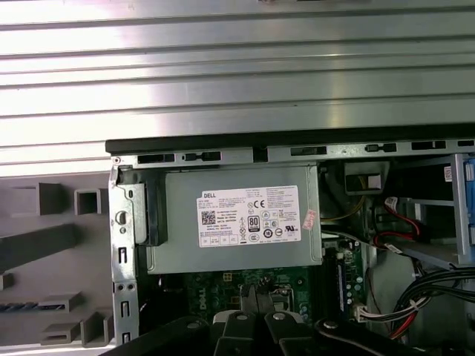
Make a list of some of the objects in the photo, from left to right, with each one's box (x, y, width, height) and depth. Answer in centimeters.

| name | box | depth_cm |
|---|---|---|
| silver power supply unit | [147, 165, 175, 109] | 22.3 |
| green circuit board | [185, 267, 127, 56] | 35.9 |
| red cable | [390, 312, 27, 27] | 31.2 |
| black cable bundle | [391, 268, 84, 70] | 31.0 |

